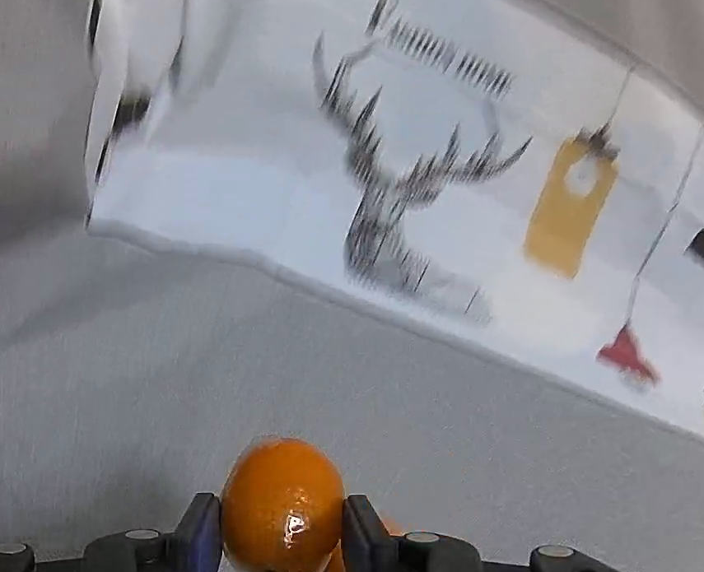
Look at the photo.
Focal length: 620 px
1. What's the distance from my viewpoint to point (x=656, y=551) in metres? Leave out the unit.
0.346
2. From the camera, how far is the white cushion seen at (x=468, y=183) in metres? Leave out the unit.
0.488
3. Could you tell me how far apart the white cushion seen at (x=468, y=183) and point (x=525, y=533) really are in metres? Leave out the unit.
0.281
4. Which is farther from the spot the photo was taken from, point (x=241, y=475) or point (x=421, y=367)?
point (x=421, y=367)
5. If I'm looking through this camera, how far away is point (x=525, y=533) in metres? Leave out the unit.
0.311
